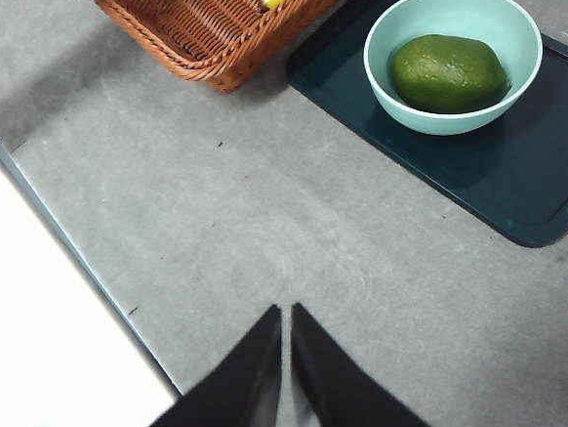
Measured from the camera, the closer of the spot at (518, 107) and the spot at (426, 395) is the spot at (426, 395).
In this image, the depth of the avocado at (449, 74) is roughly 12 inches.
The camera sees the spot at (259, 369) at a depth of 3 inches.
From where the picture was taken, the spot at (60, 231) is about 15 inches away.
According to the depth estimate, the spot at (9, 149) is 17 inches from the camera.
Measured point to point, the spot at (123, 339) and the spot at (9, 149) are 9 inches apart.
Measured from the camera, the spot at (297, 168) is 14 inches away.
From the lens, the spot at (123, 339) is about 13 inches away.
